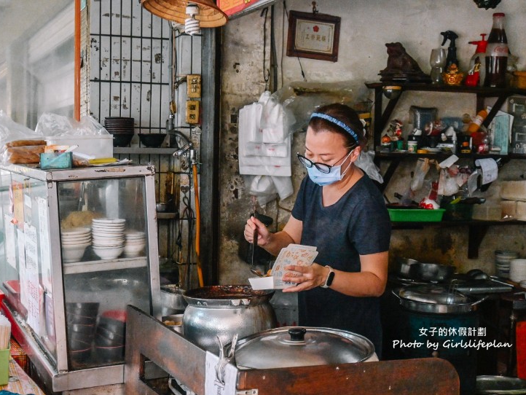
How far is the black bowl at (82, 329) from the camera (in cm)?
252.0
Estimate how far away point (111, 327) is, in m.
2.61
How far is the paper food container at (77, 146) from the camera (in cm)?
293.8
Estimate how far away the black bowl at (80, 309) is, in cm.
252.0
